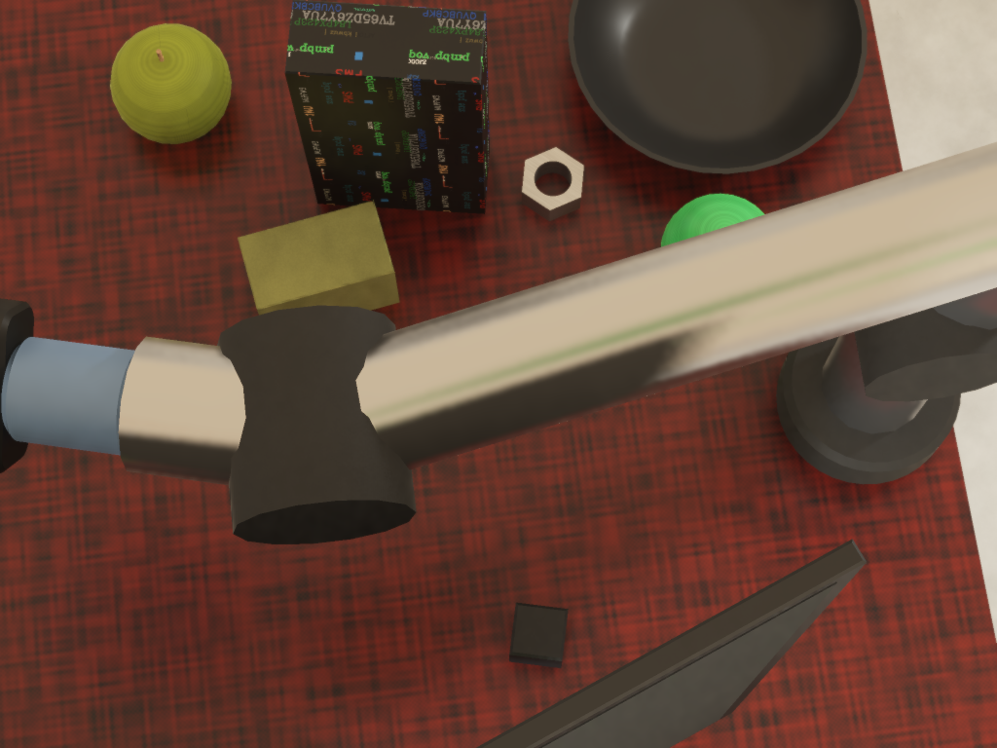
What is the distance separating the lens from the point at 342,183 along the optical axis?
1.05 metres

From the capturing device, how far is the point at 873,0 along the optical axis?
2.05 m

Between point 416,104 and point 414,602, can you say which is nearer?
point 416,104

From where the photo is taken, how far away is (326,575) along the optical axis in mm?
1022

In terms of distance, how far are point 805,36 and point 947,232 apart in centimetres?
39.5

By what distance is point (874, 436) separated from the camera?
1005 millimetres

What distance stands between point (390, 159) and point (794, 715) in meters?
0.35

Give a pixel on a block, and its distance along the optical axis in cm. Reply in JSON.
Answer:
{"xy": [538, 635], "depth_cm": 98.5}

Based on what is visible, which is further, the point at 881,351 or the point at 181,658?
the point at 181,658

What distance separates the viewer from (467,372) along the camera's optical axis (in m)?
0.73

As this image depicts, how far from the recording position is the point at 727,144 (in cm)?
108.0

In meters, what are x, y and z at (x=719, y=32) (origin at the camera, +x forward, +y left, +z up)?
(1.105, -0.124, 0.192)

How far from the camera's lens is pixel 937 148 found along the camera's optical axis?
2.00 m

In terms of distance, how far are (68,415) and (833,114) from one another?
0.49m

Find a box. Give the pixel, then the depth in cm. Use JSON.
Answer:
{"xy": [321, 262], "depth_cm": 101.8}

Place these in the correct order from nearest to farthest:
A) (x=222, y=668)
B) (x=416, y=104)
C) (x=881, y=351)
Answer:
(x=881, y=351) → (x=416, y=104) → (x=222, y=668)

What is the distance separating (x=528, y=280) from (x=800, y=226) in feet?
1.13

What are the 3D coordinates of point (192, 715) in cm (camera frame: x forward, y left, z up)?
(100.1, 15.6, -17.4)

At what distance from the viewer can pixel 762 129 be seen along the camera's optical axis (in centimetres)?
108.4
